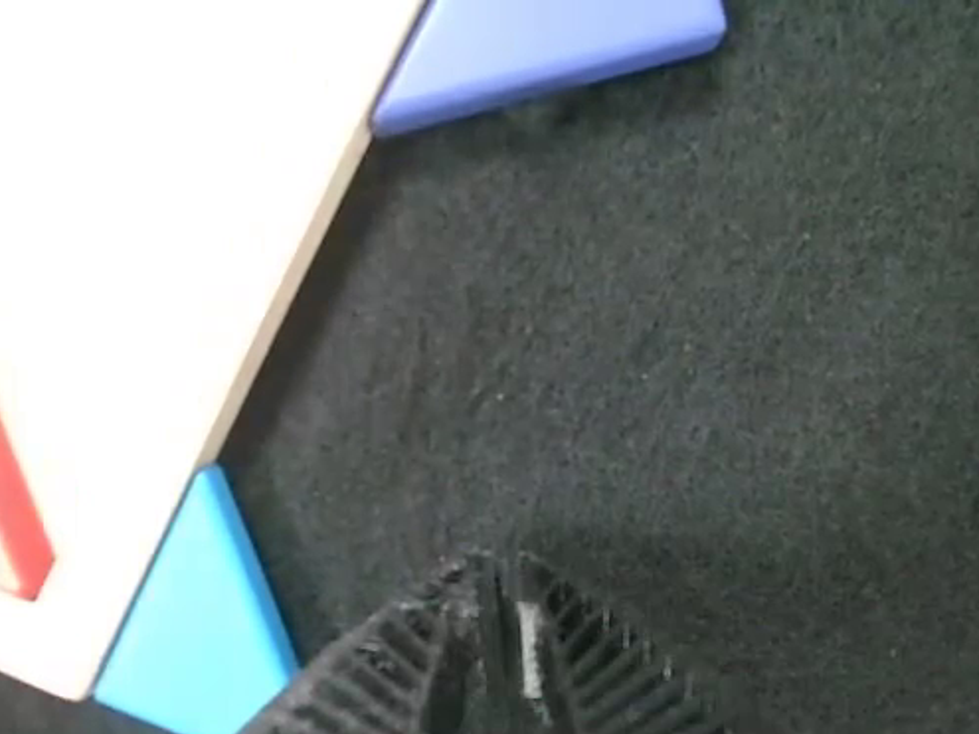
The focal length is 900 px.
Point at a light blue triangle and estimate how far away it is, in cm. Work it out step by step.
Location: (188, 616)
Opposite edges: (145, 578), (293, 649)
Size in the image = sqrt((293 - 145)^2 + (649 - 578)^2) = 164 px
True size: about 2.2 cm
Distance from the camera = focal length * true size / size in the image = 900 * 2.2 / 164 = 12.1 cm
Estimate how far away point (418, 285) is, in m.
0.128
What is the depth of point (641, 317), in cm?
13.1
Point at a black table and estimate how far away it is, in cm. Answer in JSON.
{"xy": [898, 297], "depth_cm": 13.3}
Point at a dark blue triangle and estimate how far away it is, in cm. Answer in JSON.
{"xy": [544, 48], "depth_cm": 11.6}
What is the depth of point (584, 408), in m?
0.132
